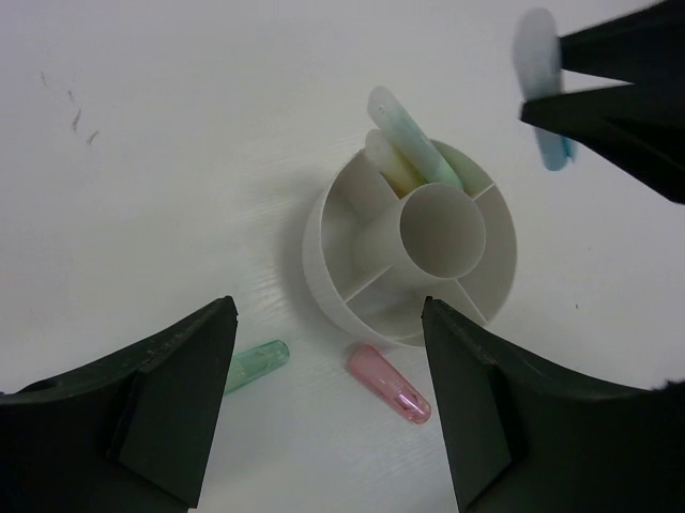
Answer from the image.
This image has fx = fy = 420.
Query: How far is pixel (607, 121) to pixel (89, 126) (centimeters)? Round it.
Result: 35
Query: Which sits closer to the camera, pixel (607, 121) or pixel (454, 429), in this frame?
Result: pixel (454, 429)
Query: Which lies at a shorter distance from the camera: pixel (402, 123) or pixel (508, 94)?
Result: pixel (402, 123)
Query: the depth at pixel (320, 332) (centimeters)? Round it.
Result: 35
